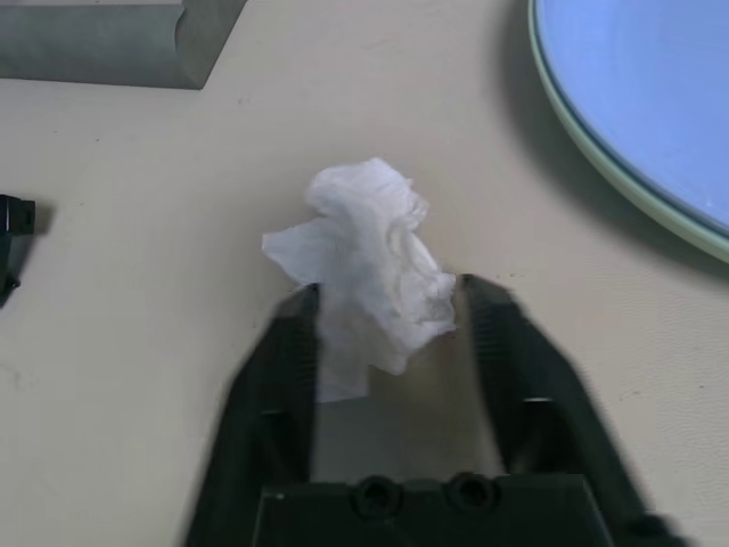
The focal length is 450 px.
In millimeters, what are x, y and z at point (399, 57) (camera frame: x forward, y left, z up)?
(172, -16, 83)

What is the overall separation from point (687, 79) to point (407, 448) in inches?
5.49

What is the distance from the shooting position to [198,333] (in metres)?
0.14

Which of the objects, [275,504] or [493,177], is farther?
[493,177]

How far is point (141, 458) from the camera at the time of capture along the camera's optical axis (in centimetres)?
13.2

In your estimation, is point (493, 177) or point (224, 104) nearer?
point (493, 177)

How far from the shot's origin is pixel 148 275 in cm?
16.0

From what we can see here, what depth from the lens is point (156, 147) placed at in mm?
188

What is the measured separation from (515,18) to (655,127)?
0.07m

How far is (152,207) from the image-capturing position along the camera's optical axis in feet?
0.57

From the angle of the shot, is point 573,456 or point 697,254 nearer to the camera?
point 573,456

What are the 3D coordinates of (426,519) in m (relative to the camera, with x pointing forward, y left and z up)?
(0.057, -0.009, -0.031)

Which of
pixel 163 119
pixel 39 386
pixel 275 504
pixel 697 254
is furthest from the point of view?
pixel 163 119

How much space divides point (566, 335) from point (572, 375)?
0.140ft

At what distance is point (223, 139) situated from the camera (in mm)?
178

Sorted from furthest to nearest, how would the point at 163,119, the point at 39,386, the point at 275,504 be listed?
the point at 163,119
the point at 39,386
the point at 275,504

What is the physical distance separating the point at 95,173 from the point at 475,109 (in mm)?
160

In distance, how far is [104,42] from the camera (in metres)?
0.20

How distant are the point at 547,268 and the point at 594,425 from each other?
64mm

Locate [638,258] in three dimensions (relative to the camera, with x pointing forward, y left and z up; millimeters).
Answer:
(122, -77, 4)

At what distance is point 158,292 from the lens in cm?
15.6

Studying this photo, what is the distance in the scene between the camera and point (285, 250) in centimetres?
13.7

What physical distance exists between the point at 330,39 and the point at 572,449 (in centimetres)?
17.7
